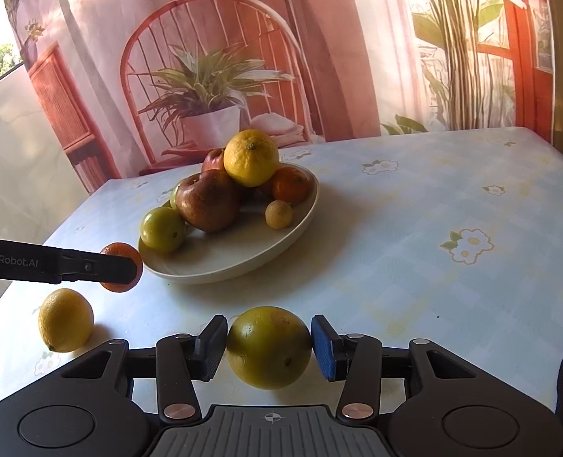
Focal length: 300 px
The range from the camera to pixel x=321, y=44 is 18 inches.
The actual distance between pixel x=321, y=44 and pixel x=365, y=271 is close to 17 inches.
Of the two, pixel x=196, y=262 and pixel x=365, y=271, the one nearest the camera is pixel x=365, y=271.
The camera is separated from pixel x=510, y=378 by 5 inches.
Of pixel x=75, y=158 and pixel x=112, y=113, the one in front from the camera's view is pixel x=112, y=113.
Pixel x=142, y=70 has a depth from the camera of 21 inches.
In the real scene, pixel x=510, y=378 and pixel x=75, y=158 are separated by 39 inches, point to point.
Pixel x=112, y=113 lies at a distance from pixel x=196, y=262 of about 23 inches.
